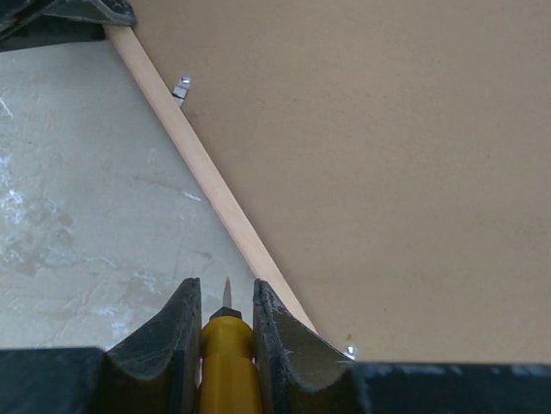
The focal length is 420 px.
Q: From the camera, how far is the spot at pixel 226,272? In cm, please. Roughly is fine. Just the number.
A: 27
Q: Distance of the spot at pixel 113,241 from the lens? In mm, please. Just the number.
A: 260
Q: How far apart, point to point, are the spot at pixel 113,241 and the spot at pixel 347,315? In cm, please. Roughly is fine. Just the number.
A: 15
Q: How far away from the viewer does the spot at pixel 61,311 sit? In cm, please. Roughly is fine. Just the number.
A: 25
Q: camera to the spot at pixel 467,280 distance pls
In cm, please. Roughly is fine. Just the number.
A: 28
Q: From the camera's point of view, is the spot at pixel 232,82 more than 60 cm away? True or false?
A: False
